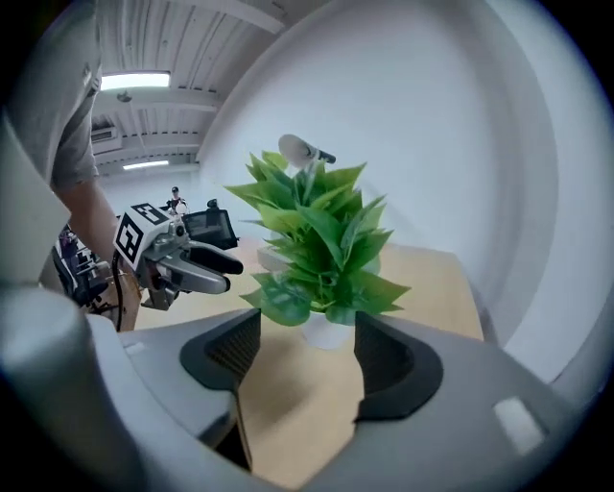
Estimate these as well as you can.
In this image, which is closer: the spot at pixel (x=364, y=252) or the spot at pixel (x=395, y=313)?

The spot at pixel (x=364, y=252), I think.

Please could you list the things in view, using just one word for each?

Plant, pot, table, grippers, person, markers, wall, ceiling, lights

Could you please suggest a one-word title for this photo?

Robotics

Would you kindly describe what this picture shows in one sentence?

A gripper's dark-tipped jaws point toward a leafy green plant in a white pot on a light wooden table, while a person on the left holds another gripper with black-and-white square markers.

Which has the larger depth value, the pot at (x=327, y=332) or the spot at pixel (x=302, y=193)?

The pot at (x=327, y=332) is more distant.

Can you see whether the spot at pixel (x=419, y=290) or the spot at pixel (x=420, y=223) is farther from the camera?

The spot at pixel (x=420, y=223), by depth.

